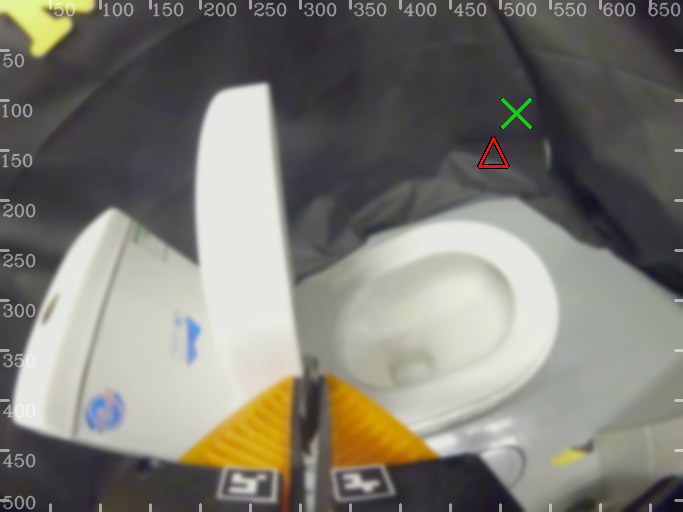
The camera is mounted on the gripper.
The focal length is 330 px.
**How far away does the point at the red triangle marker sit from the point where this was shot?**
roughly 962 mm

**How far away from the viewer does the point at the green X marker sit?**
roughly 801 mm

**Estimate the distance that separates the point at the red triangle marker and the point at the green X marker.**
roughly 193 mm

